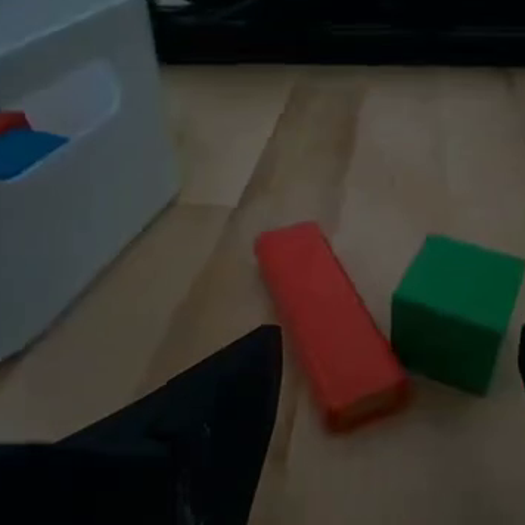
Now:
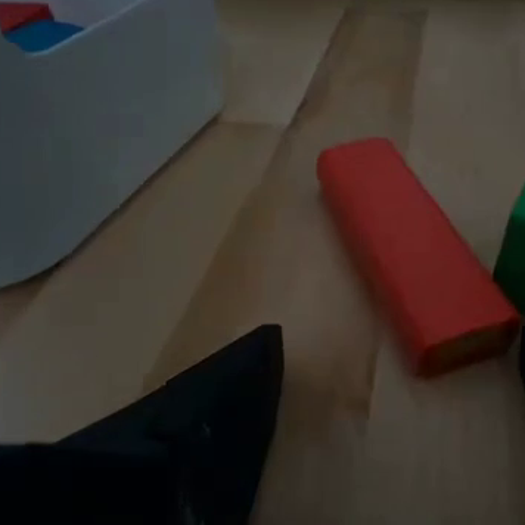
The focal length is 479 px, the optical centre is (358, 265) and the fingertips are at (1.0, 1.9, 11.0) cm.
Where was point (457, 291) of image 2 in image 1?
[359, 360]
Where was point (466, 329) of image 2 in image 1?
[364, 394]
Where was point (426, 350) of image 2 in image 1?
[333, 413]
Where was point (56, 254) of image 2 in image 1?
[25, 338]
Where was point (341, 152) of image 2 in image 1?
[274, 236]
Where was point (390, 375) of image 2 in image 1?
[307, 433]
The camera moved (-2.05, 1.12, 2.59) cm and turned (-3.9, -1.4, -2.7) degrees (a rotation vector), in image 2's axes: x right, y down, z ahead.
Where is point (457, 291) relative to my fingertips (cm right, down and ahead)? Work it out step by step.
In image 1: (359, 360)
Lens distortion: small
With the camera's turn undone = (359, 360) rotated by (3.9, 1.4, 2.7) degrees = (367, 327)
Disparity in x = 367 - 457 = -90 px
Pixels from centre = 367 - 358 = 9 px
Depth = (focal length * move right - pixels from centre * move ahead) / disparity = (479 * (-2.05) - 9 * 2.59) / (-90) = (-981.95 - 23.31) / (-90) = -1005.26 / (-90) = 11.2 cm
Right of the camera = (x - centre x) * depth / focal length = (457 - 358) * 11.2 / 479 = 2.3 cm
Down from the camera = (y - centre y) * depth / focal length = (291 - 265) * 11.2 / 479 = 0.6 cm
From the fingertips = (right, down, depth) - fingertips = (2.3, 0.6, 11.2) - (1.0, 1.9, 11.0) = (1.3, -1.3, 0.2) cm
Would the fingertips close on that exact spot? maybe
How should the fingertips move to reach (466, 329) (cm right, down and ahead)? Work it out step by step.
In image 1: (364, 394)
Lens distortion: small
With the camera's turn undone = (364, 394) rotated by (3.9, 1.4, 2.7) degrees = (370, 360)
Disparity in x = 370 - 466 = -96 px
Pixels from centre = 370 - 358 = 12 px
Depth = (focal length * move right - pixels from centre * move ahead) / disparity = (479 * (-2.05) - 12 * 2.59) / (-96) = (-981.95 - 31.08) / (-96) = -1013.03 / (-96) = 10.6 cm
Right of the camera = (x - centre x) * depth / focal length = (466 - 358) * 10.6 / 479 = 2.4 cm
Down from the camera = (y - centre y) * depth / focal length = (329 - 265) * 10.6 / 479 = 1.4 cm
From the fingertips = (right, down, depth) - fingertips = (2.4, 1.4, 10.6) - (1.0, 1.9, 11.0) = (1.4, -0.5, -0.4) cm
Would the fingertips close on that exact spot? yes
